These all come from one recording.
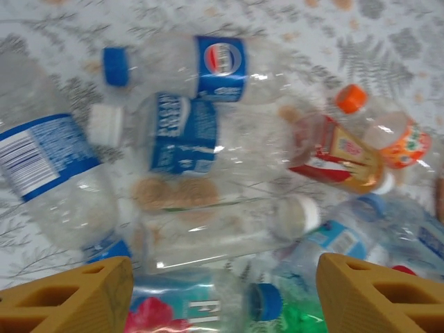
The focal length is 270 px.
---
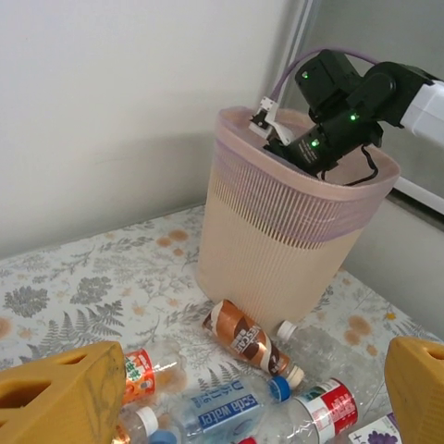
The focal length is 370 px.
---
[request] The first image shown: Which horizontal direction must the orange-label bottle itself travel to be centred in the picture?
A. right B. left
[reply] B
